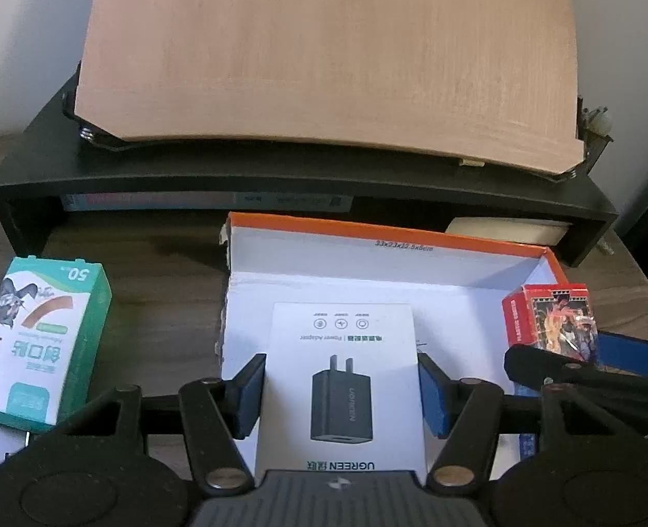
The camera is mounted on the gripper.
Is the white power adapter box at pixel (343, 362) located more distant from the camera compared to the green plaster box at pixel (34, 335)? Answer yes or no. no
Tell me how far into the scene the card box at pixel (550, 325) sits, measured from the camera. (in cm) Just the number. 16.4
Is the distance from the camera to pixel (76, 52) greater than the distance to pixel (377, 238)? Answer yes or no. yes
